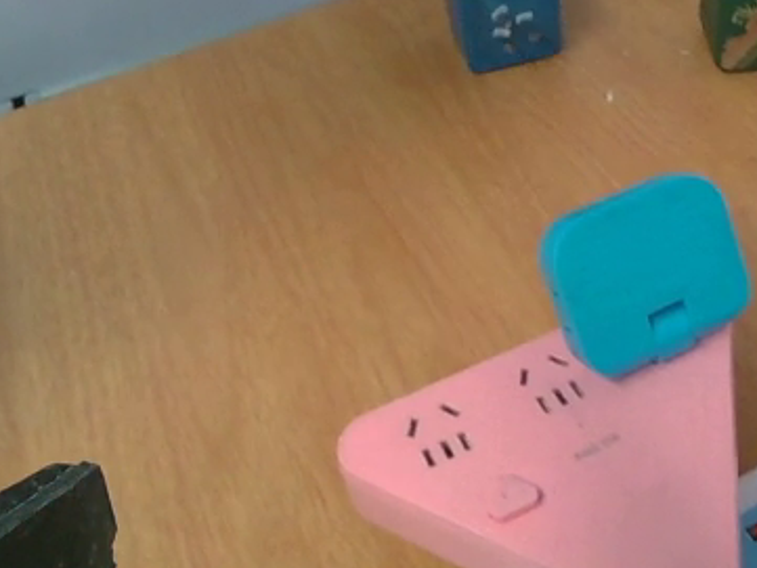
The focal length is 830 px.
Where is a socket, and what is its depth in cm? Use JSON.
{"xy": [577, 489], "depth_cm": 24.9}
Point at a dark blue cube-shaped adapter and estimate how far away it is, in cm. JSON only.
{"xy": [508, 7], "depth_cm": 47.6}
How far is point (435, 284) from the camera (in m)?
0.388
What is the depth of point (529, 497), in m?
0.246
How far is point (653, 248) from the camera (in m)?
0.269
